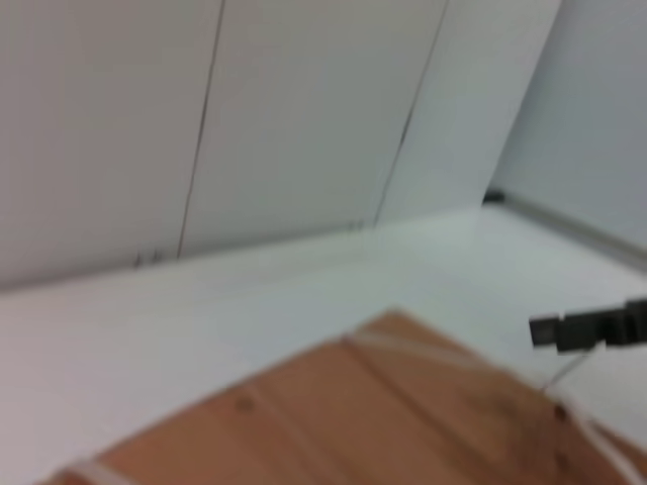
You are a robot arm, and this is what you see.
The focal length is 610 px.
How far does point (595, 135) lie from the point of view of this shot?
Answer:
45.5 inches.
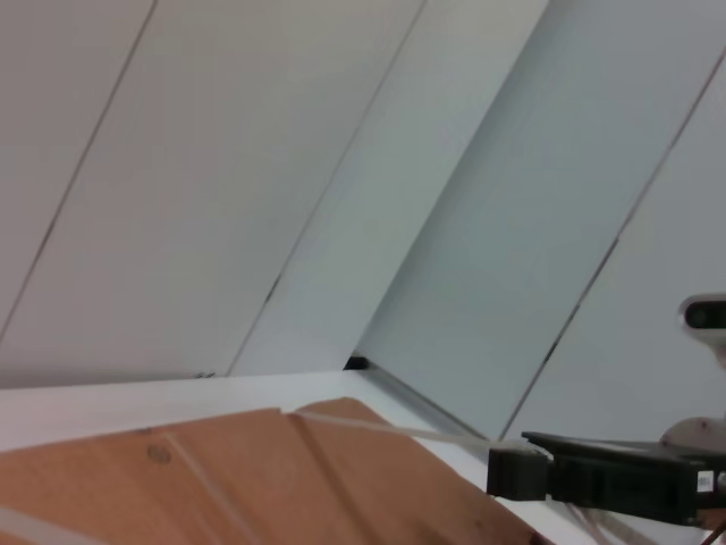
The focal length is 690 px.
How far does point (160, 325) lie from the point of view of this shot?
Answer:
35.1 inches.
